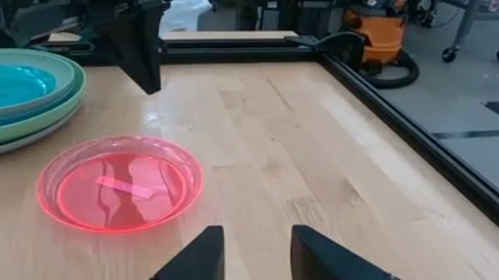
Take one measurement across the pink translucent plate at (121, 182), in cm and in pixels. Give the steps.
Actual size ≈ 16.0 cm
Edge pixels: (38, 184), (201, 184)
Apparent size = 201 − 38 = 163 px
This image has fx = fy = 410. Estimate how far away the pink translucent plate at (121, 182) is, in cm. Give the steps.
Distance from the camera = focal length × actual size ÷ apparent size = 410 × 16.0 ÷ 163 = 40.2 cm
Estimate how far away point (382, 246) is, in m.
0.36
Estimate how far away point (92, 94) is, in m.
0.58
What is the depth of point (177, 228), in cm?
36.5
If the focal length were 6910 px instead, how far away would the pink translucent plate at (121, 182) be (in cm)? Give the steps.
Distance from the camera = focal length × actual size ÷ apparent size = 6910 × 16.0 ÷ 163 = 678.3 cm
